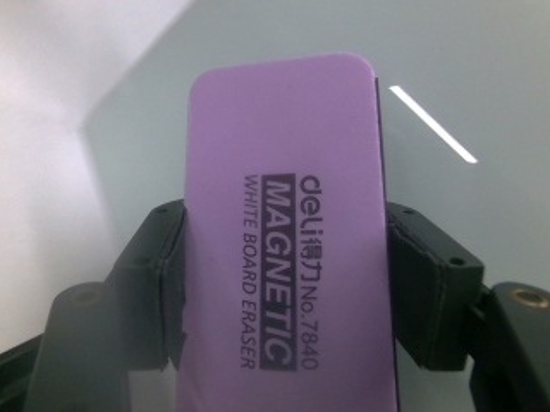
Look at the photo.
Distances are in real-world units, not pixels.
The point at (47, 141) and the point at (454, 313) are 0.189 m apart.
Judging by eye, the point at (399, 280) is 0.079 m from the camera.
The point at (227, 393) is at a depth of 0.075 m.
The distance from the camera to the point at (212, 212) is 0.084 m.
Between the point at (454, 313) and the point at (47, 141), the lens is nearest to the point at (454, 313).
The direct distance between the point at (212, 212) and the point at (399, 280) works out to 0.043 m.
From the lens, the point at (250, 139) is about 0.086 m away.
